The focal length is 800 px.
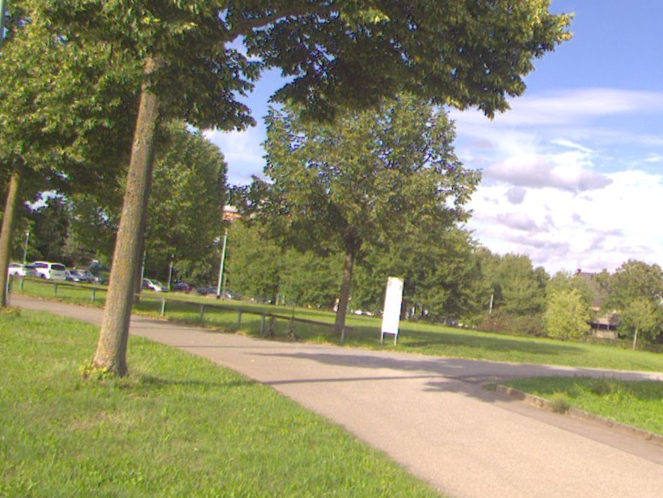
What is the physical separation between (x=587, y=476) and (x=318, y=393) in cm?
511

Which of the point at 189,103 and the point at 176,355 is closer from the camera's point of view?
the point at 189,103

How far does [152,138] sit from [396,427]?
14.8 ft

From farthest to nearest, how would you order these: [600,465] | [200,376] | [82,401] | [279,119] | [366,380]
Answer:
[279,119] > [366,380] > [200,376] > [82,401] > [600,465]

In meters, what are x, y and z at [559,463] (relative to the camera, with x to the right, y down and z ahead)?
(2.33, 2.12, 7.82)

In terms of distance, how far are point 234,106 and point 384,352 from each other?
44.3 ft

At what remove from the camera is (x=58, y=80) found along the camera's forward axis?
11902 mm

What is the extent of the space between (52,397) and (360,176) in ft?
42.4

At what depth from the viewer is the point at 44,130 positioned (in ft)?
38.3

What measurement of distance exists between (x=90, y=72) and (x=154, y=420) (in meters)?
5.16

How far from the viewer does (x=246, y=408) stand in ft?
31.9

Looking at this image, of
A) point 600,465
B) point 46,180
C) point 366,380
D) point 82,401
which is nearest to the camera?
point 600,465

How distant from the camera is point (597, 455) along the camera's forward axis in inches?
333

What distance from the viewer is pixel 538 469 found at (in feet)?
24.6

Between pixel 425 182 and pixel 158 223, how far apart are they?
14200mm

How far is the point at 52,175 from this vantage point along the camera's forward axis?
20357 millimetres

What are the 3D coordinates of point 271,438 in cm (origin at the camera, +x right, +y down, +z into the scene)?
(-58, 183, 811)

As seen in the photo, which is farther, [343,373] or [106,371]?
[343,373]

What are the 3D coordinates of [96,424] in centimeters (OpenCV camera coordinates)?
(-218, 161, 792)

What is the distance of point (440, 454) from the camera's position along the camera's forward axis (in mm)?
7838

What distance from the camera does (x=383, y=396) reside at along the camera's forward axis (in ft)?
39.2

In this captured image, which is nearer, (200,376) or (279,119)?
(200,376)

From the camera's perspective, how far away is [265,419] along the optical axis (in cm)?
918
